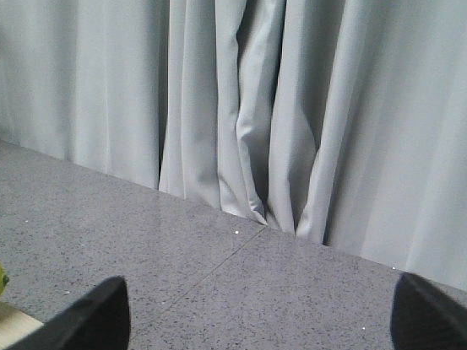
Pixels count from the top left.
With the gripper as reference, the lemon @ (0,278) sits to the left.
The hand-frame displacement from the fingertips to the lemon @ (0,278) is 208 mm to the left, 109 mm down and 188 mm forward.
